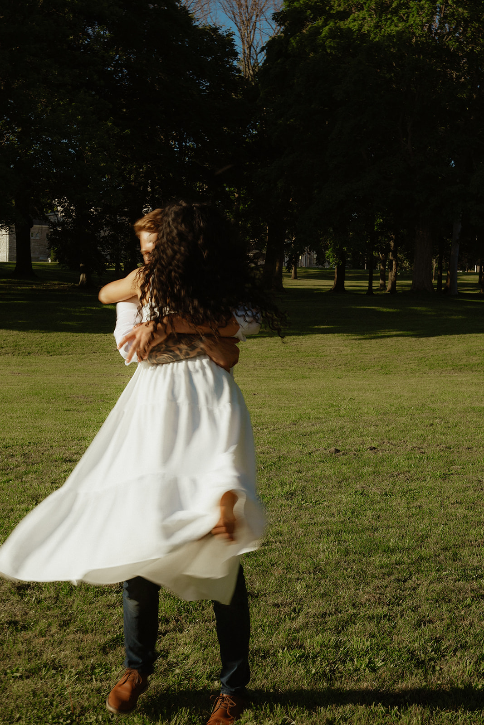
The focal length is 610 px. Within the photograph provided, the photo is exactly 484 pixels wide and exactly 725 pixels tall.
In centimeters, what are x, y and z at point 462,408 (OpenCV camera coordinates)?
(383, 79, 1059)

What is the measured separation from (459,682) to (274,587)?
49.5 inches

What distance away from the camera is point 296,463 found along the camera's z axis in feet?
22.7

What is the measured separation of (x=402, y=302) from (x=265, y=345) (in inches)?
496

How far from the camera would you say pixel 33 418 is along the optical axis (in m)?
9.37

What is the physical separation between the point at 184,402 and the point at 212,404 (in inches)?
4.6

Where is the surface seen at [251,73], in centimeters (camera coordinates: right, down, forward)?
(54, -1723, 3625)

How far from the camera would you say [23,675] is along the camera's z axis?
2.91 meters

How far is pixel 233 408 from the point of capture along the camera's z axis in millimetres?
2535

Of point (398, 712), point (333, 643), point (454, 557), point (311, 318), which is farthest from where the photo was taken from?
point (311, 318)

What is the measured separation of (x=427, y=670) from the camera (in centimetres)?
303

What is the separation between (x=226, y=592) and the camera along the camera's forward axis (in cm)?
244

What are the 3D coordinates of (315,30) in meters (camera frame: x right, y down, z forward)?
(3.61, -16.33, 29.91)

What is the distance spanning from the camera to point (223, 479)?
2.32 m

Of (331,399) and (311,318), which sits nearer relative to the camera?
(331,399)

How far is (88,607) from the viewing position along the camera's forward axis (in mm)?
3611

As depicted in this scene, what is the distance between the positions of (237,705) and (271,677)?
1.17 ft

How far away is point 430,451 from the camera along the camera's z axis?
7.54 meters

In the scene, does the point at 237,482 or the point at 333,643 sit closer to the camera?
the point at 237,482

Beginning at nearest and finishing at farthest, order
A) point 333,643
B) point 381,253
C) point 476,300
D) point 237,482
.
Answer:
1. point 237,482
2. point 333,643
3. point 476,300
4. point 381,253

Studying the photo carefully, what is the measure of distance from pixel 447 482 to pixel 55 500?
15.7ft

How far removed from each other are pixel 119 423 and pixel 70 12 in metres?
27.5

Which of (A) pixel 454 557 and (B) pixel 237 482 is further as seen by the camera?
(A) pixel 454 557
